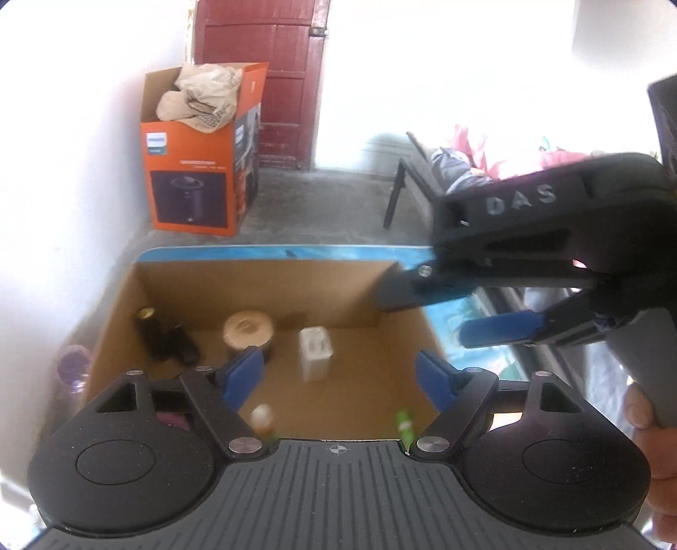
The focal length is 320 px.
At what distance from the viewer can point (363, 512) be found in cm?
4.4

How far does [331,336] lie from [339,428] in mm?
123

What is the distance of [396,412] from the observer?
12.62 inches

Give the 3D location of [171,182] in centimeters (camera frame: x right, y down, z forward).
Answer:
(-69.4, -41.6, 108.8)

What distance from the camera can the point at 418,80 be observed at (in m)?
1.525

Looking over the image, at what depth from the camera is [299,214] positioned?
1470 millimetres

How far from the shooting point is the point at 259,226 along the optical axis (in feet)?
4.412

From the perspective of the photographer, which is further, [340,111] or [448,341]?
[340,111]

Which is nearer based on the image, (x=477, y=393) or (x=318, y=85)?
(x=477, y=393)

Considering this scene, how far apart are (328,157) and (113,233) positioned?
130.6 cm

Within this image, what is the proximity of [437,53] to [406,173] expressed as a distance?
2.999ft

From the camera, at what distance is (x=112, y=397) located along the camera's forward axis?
0.073m

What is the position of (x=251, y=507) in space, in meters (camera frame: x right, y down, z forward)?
(-0.016, 0.039, 0.044)

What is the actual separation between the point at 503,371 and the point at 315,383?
0.831 ft

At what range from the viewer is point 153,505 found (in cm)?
3.9

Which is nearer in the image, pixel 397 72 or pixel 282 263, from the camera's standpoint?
pixel 282 263

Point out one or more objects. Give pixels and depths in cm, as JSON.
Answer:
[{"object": "dark red door", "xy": [287, 99], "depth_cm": 156.4}, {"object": "plug", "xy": [315, 353], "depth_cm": 31.4}]

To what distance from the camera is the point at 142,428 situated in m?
0.060
